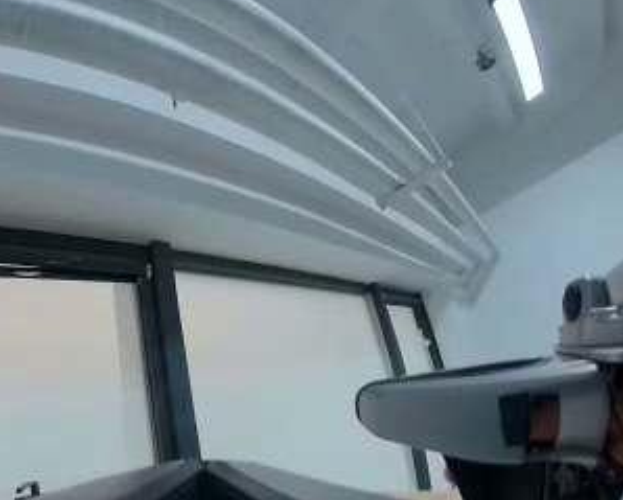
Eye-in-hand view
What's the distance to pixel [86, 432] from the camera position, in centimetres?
61.8 centimetres

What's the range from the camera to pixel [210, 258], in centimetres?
124.9 centimetres

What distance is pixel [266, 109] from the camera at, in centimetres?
96.6 centimetres

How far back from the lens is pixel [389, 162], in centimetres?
149.6 centimetres

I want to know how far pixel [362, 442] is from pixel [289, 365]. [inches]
25.1 inches

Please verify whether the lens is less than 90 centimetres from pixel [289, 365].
nope

